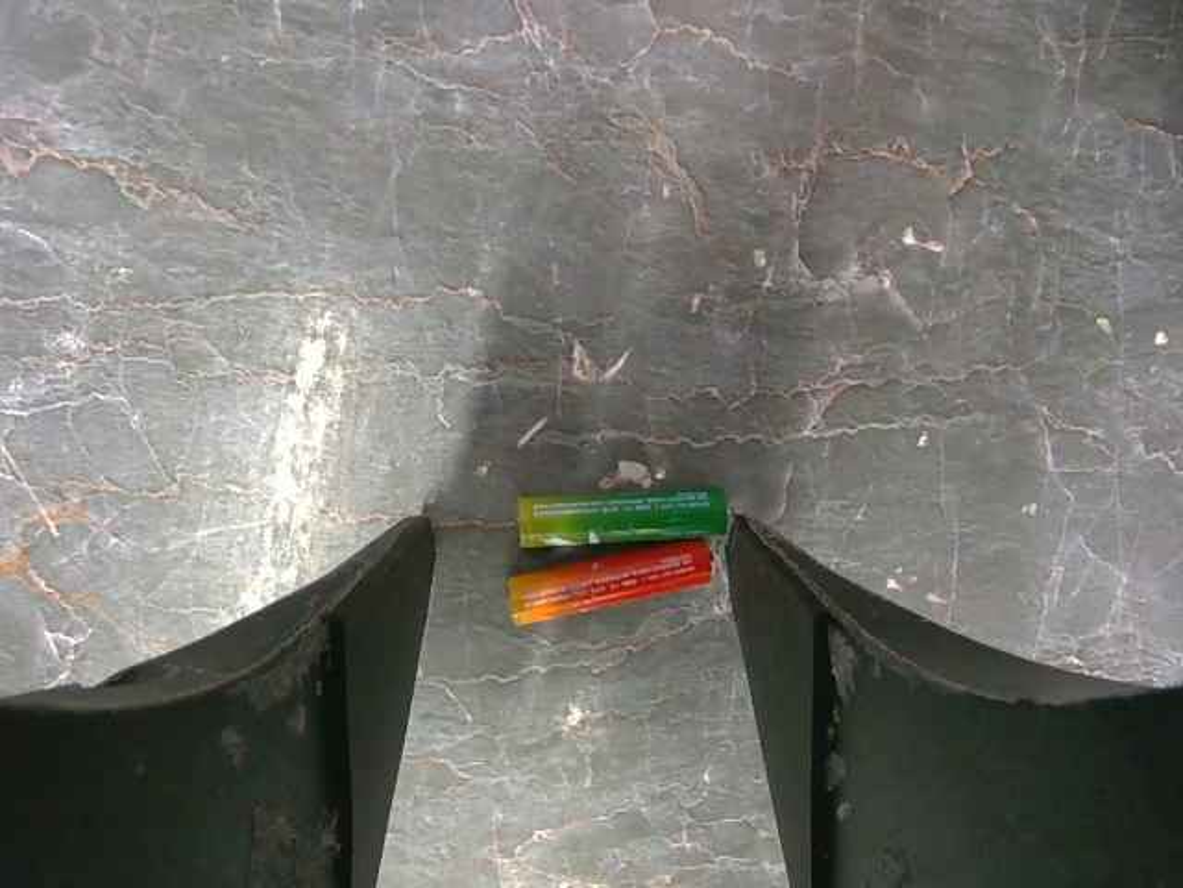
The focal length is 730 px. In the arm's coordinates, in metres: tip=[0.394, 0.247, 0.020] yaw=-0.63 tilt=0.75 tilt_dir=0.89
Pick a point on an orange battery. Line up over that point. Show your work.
Orange battery: at (658, 568)
Where the gripper would land: (577, 533)
Offset right in the picture ≈ 0.018 m
Offset up in the picture ≈ -0.007 m
Picture right, in the arm's axes = (cos(yaw), sin(yaw)) = (cos(-0.63), sin(-0.63)) = (0.808, -0.589)
Picture up, in the arm's axes = (-sin(yaw), cos(yaw)) = (0.589, 0.808)
Move = offset right * picture right + offset up * picture up = 0.018 * (0.808, -0.589) + (-0.007) * (0.589, 0.808) = (0.010, -0.016) m
Target = tip + move = (0.394, 0.247) + (0.010, -0.016) = (0.404, 0.231) m
Distance to move = sqrt(0.010^2 + (-0.016)^2) = 0.019 m
Lined up already (within 0.02 m)? 0.019 < 0.02, so yes
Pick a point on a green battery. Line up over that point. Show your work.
Green battery: at (634, 517)
Where the gripper would land: (577, 533)
Offset right in the picture ≈ 0.012 m
Offset up in the picture ≈ 0.004 m
Picture right, in the arm's axes = (cos(yaw), sin(yaw)) = (cos(-0.63), sin(-0.63)) = (0.808, -0.589)
Picture up, in the arm's axes = (-sin(yaw), cos(yaw)) = (0.589, 0.808)
Move = offset right * picture right + offset up * picture up = 0.012 * (0.808, -0.589) + 0.004 * (0.589, 0.808) = (0.012, -0.004) m
Target = tip + move = (0.394, 0.247) + (0.012, -0.004) = (0.406, 0.243) m
Distance to move = sqrt(0.012^2 + (-0.004)^2) = 0.013 m
Lined up already (within 0.02 m)? 0.013 < 0.02, so yes
